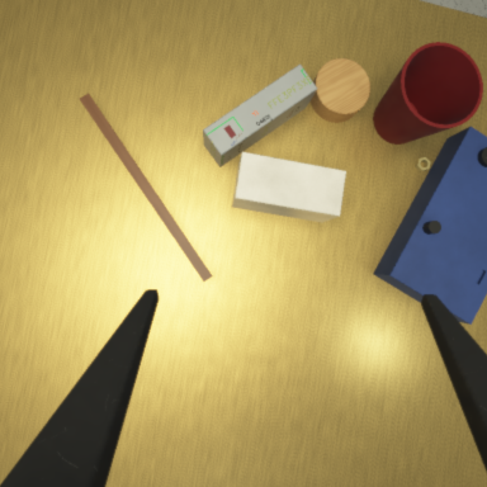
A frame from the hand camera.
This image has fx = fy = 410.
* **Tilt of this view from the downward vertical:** 5 degrees
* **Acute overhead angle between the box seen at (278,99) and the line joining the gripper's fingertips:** 38 degrees
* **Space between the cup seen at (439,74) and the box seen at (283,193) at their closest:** 6.8 centimeters
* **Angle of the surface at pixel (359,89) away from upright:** 90 degrees
